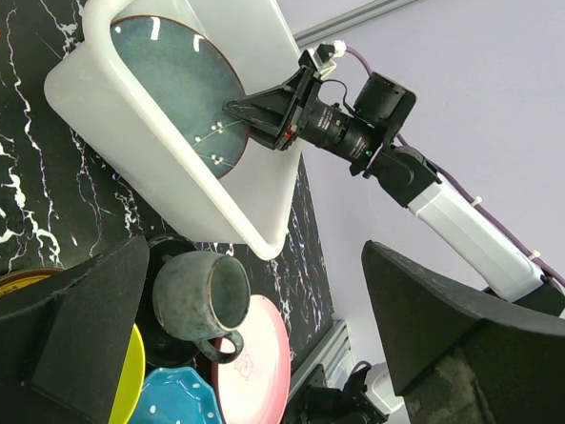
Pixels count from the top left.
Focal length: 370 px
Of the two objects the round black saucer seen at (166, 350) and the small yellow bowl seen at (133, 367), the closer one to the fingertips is the small yellow bowl.
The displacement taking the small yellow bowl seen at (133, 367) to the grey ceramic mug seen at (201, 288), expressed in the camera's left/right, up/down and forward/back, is 2.1 inches right, 2.3 inches up and 1.6 inches forward.
